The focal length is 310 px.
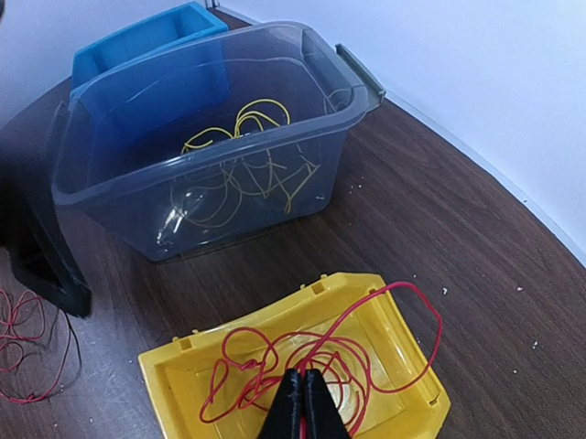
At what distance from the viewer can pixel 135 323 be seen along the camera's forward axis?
0.820 feet

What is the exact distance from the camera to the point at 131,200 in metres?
0.19

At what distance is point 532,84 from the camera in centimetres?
24.4

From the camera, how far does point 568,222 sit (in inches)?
11.18

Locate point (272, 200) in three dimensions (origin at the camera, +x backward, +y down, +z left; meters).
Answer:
(-0.256, -0.014, 0.021)

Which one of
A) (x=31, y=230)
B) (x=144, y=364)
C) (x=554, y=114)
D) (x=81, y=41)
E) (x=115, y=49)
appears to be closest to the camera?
(x=31, y=230)

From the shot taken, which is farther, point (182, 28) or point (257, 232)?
point (182, 28)

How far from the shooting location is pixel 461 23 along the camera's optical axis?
27.0 centimetres

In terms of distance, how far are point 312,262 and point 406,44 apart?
1.023ft

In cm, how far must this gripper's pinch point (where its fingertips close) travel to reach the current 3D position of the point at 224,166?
14.2

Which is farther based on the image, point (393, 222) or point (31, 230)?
point (393, 222)

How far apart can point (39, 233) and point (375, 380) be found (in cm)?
24.0

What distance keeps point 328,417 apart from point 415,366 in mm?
153

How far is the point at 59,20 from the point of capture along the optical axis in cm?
44.8

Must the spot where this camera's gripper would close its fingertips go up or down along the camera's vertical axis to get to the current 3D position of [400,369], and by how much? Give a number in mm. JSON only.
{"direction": "down", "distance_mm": 53}

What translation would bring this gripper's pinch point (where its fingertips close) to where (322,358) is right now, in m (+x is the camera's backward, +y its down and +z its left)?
(-0.134, 0.057, -0.018)

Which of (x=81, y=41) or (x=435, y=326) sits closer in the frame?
(x=435, y=326)

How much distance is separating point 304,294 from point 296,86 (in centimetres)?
21.5

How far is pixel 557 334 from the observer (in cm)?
21.9

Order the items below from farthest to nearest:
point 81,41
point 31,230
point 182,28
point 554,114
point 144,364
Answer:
point 81,41
point 182,28
point 554,114
point 144,364
point 31,230

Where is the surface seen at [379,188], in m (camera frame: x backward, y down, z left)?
(-0.318, -0.030, -0.086)

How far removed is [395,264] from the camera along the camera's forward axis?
0.894ft

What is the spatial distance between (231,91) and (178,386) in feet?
0.93

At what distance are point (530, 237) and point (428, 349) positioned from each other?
18.0 centimetres

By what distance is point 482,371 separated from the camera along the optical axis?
21.3 centimetres

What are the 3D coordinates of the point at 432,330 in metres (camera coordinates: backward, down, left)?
(-0.238, 0.097, -0.116)

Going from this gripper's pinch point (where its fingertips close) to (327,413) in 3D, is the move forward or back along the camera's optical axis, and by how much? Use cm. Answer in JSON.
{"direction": "back", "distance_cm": 2.7}
